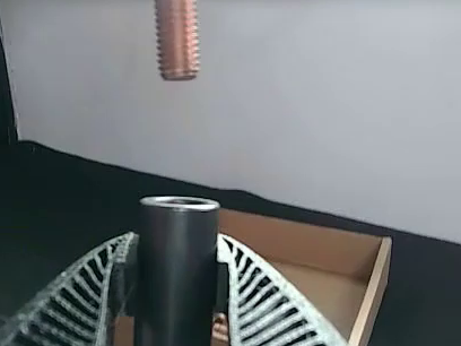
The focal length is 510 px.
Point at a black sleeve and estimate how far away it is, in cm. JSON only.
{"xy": [180, 280], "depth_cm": 12.5}
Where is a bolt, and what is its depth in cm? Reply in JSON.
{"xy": [173, 3], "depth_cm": 11.9}
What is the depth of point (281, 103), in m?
0.522
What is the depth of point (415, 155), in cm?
46.3
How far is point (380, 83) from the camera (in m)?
0.462
